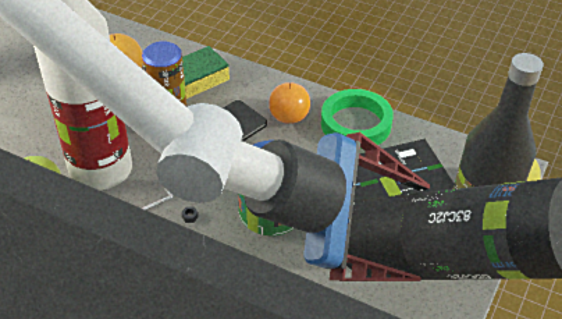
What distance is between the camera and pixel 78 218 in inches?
12.54

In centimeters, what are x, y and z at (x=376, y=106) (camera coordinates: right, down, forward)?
(14.1, -7.8, 116.5)

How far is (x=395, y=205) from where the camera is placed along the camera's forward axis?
783mm

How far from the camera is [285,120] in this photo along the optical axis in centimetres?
113.4

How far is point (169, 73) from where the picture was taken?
41.41 inches

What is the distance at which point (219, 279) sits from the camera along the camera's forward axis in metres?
0.298

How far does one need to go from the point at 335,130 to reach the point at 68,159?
0.370 metres

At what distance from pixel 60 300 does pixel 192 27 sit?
2.062m

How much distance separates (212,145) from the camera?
0.583 m

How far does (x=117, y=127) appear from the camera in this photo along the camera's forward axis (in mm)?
1011

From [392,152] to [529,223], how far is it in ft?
1.454

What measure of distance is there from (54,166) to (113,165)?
0.075 metres

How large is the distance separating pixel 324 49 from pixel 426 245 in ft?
5.325

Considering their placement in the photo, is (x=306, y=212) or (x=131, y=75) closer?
(x=131, y=75)

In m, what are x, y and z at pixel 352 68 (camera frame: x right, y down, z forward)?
(0.203, -0.256, 2.250)

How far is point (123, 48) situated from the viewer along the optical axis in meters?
1.172

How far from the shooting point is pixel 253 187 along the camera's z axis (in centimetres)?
62.5

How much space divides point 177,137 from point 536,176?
23.37 inches

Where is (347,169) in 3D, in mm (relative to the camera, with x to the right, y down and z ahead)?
(59, 9, 697)
